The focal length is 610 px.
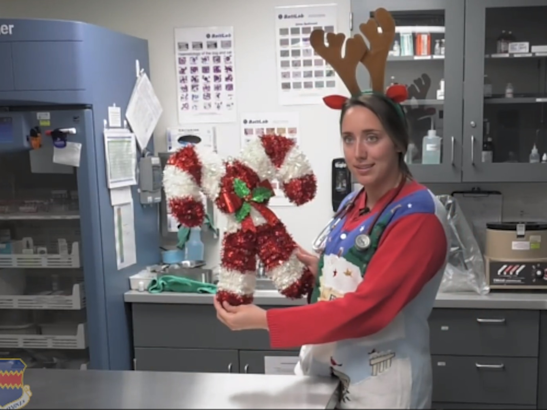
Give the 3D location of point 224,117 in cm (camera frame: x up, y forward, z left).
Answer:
(44, 310, 25)

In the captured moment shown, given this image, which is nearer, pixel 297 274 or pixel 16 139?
pixel 297 274

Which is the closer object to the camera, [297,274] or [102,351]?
[297,274]

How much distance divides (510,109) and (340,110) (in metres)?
1.38

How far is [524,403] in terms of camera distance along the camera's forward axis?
2.49 m

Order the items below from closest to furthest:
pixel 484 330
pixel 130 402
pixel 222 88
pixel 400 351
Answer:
pixel 130 402, pixel 400 351, pixel 484 330, pixel 222 88

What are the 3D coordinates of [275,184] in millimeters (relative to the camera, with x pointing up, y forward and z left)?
(53, 1627, -6)

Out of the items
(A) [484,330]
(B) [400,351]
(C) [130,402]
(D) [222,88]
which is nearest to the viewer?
(C) [130,402]

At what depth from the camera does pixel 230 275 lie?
148 cm

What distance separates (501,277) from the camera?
2578mm

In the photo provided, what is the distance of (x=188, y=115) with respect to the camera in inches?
123

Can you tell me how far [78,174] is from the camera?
2535 millimetres

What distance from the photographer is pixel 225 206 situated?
1460 millimetres

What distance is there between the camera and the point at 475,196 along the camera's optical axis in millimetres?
2945

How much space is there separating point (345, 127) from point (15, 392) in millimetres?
950

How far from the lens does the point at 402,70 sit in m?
2.70

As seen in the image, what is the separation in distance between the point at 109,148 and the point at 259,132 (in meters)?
0.78

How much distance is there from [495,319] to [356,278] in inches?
48.0

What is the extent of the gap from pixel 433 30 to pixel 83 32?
4.79 ft

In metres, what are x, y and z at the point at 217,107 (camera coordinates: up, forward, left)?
(0.49, 3.10, 0.28)

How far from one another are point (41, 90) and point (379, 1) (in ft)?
4.77

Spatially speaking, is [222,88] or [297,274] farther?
[222,88]

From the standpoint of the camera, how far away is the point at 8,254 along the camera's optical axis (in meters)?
2.71
